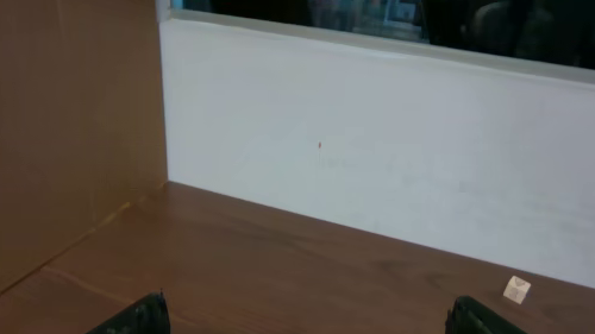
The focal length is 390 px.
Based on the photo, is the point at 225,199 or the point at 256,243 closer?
the point at 256,243

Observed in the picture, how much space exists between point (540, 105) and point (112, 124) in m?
0.738

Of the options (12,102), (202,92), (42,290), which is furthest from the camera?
(202,92)

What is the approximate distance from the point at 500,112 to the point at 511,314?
1.106 ft

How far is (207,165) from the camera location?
0.874 metres

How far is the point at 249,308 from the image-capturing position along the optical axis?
588mm

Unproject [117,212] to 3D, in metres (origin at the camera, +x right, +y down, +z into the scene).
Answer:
(-0.359, 0.090, 0.776)

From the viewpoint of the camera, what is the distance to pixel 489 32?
0.637 m

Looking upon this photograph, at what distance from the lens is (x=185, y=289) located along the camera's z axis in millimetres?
612

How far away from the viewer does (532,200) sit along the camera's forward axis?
26.43 inches

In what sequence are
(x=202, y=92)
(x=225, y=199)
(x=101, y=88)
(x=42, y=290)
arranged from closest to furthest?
(x=42, y=290), (x=101, y=88), (x=202, y=92), (x=225, y=199)

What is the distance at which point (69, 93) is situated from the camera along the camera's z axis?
24.15 inches

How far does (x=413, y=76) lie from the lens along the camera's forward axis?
0.662m

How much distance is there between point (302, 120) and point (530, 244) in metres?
0.488

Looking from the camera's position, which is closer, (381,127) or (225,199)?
(381,127)

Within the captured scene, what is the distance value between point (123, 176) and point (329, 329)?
1.625ft

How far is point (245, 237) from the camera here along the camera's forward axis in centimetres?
75.5

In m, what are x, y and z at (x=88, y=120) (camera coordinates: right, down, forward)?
(-0.351, -0.078, 0.659)

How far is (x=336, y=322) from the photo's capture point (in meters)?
0.574

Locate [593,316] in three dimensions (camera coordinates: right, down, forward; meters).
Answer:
(0.500, 0.254, 0.624)

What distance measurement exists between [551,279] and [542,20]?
469 mm

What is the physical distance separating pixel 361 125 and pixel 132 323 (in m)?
0.671

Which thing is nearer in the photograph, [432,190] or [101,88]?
[101,88]
